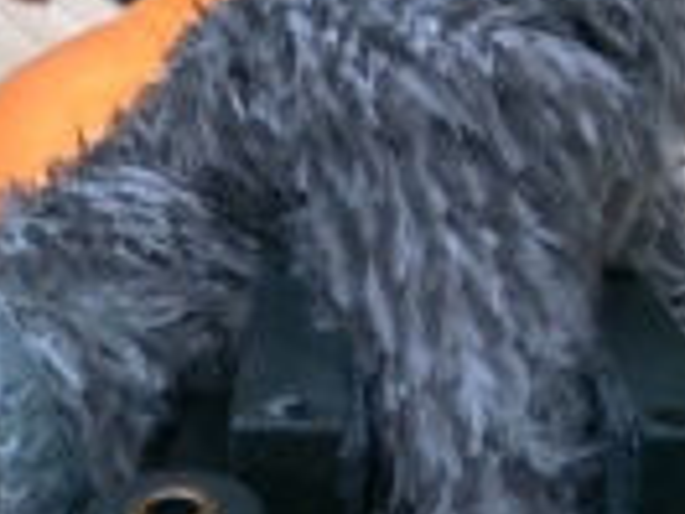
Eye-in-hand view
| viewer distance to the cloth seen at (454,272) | 8 cm. |
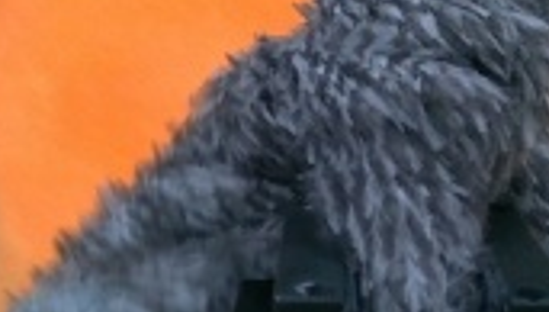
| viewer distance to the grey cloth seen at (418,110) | 8 cm. |
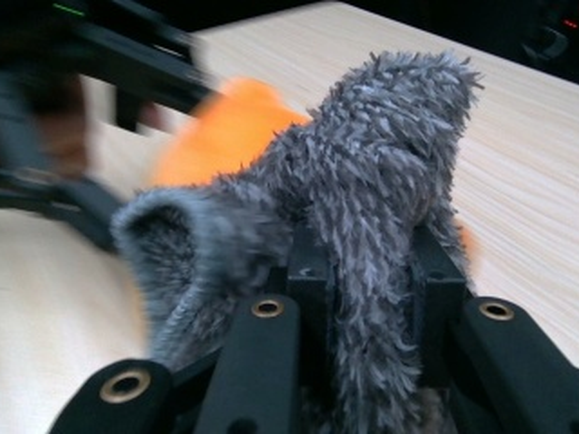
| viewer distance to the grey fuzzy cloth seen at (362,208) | 8 cm. |
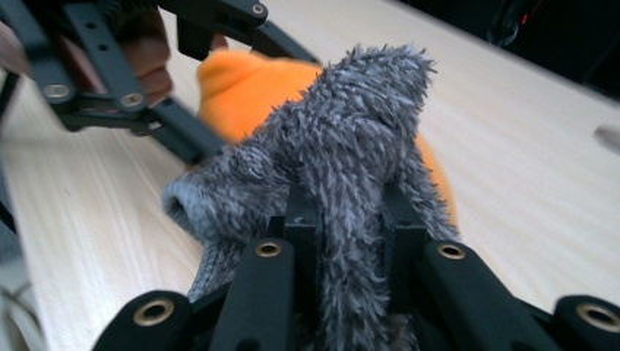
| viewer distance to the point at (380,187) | 8 cm. |
